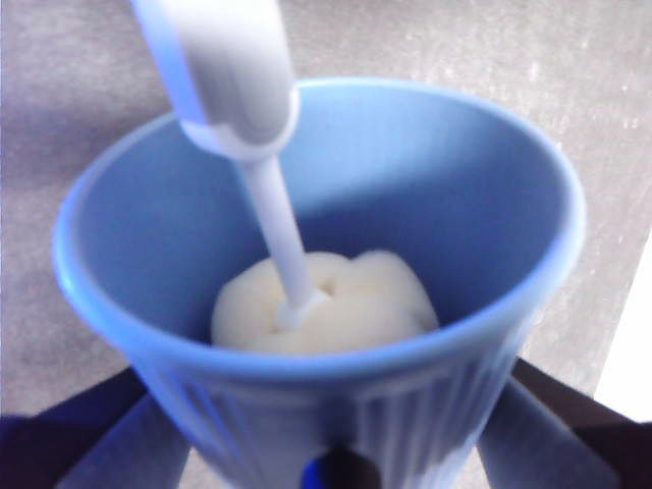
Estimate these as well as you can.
2 inches — is the brush seen at (280, 234) closer than that to the camera?

No

How far does the cup seen at (428, 194) sit from the brush seen at (280, 234), in inches? Digits only.

1.5

So how far is the spot at (340, 251) from the spot at (364, 185), in inches? Digits only.

0.8

depth of the cup seen at (428, 194)
[inches] Digits only.

4.3

Tell which is farther away: the spot at (341, 474) or the spot at (299, 230).

spot at (299, 230)

